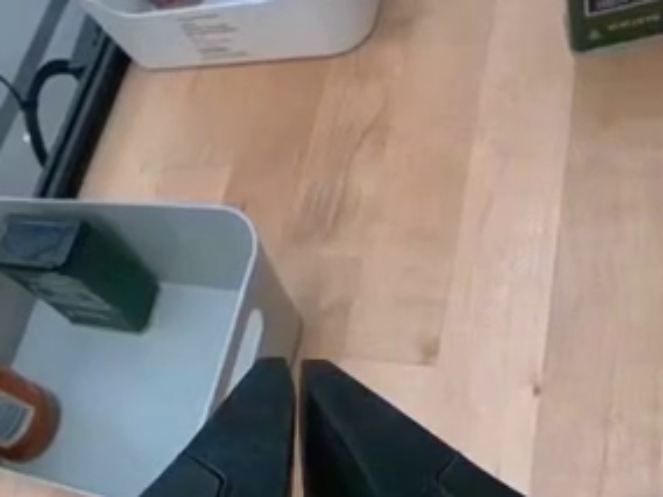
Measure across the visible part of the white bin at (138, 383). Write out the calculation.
True size ≈ 16.0 cm
Edges: (54, 483), (131, 204)
Size in pixels = √((131 − 54)² + (483 − 204)²) = 289 px
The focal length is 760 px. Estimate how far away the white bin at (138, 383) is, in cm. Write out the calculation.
Depth = focal length × true size ÷ size in pixels = 760 × 16.0 ÷ 289 = 42.1 cm
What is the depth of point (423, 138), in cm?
41.7
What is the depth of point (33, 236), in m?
0.38
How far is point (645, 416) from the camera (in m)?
0.31
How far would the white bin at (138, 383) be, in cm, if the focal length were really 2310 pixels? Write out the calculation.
Depth = focal length × true size ÷ size in pixels = 2310 × 16.0 ÷ 289 = 127.9 cm
